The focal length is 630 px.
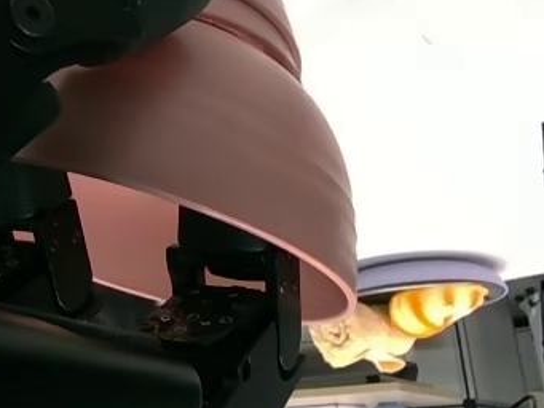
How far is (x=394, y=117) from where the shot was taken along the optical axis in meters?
0.391

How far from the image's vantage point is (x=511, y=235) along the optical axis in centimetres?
64.1

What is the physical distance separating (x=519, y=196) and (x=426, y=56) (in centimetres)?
24.2

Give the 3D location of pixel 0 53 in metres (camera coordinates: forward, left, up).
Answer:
(0.081, 0.036, 0.020)

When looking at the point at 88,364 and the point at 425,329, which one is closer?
the point at 88,364

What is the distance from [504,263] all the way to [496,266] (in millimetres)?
22

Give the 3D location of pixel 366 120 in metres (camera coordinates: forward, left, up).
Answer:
(0.393, -0.057, 0.051)

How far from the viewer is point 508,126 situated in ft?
1.356

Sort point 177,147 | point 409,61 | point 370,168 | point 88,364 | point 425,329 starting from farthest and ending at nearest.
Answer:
point 425,329 > point 370,168 > point 409,61 > point 177,147 > point 88,364

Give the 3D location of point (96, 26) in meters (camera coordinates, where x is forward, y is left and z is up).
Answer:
(0.092, 0.026, 0.027)

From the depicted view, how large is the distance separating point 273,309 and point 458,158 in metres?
0.350

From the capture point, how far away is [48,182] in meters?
0.120

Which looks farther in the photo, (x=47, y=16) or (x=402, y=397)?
(x=402, y=397)

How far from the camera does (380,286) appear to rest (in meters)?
0.625

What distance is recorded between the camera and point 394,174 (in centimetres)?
47.5

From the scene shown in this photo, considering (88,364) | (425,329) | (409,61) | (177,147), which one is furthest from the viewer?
(425,329)

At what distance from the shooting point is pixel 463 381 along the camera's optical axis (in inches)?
75.76

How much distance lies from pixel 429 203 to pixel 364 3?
277mm

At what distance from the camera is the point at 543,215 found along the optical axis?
581 millimetres

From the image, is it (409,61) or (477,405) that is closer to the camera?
(409,61)

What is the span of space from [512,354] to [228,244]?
222.5 centimetres

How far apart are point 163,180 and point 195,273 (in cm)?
4.0

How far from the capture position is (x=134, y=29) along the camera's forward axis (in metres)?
0.100
